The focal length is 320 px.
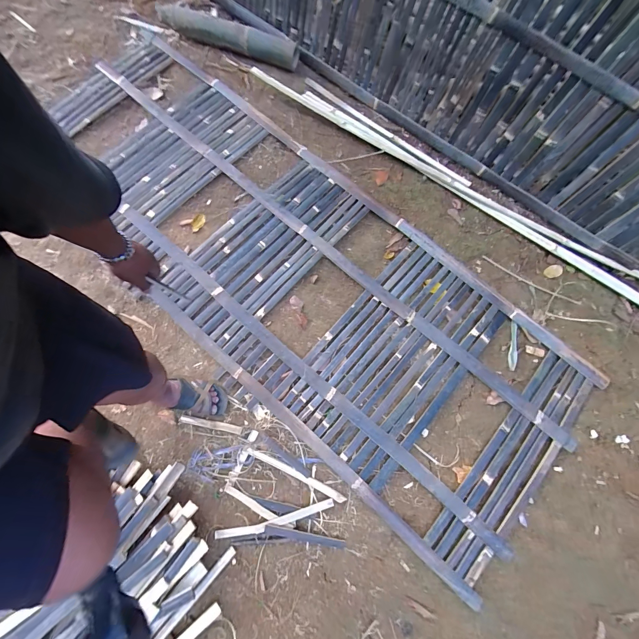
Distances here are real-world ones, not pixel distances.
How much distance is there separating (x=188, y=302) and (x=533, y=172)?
145.2 cm

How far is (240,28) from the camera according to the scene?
4.740ft

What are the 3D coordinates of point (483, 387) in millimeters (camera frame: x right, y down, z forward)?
(576, 239, 1129)

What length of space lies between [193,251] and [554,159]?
1438mm

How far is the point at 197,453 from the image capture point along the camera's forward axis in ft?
3.442

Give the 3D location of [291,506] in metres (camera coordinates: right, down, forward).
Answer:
(-0.087, 0.588, 1.010)

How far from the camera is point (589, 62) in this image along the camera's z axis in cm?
100.5

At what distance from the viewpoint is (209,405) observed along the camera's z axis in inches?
43.13

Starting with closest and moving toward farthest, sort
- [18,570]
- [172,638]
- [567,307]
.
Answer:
[18,570] → [172,638] → [567,307]

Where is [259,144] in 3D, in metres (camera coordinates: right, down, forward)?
(-0.264, -0.769, 1.415)

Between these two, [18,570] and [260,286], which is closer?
[18,570]

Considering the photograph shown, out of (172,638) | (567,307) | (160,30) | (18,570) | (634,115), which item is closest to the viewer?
(18,570)

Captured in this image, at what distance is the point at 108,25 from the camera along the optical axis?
155.0 centimetres

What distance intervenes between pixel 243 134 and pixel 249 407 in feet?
3.801

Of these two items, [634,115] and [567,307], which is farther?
[567,307]

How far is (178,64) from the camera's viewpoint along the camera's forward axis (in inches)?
58.26

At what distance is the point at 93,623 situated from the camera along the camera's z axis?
19.81 inches

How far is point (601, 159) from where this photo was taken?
115.5 cm

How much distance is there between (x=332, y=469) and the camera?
104.2 cm

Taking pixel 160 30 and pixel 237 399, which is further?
pixel 160 30

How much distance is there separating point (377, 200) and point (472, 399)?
877 millimetres

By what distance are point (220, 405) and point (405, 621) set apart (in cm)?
84.9

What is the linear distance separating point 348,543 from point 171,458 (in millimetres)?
619
